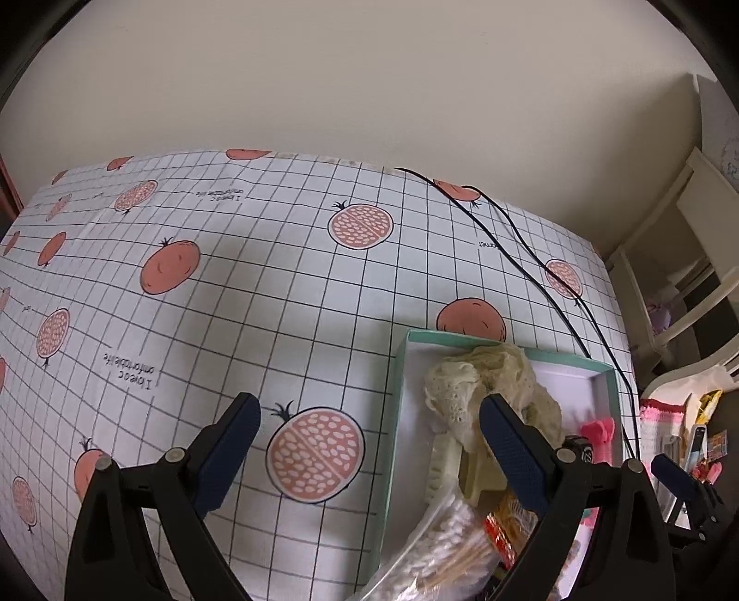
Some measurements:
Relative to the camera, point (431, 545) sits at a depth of 10.9 cm.
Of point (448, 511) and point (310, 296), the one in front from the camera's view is point (448, 511).
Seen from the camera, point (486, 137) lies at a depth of 30.1 cm.
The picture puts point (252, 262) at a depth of 23.7 cm.
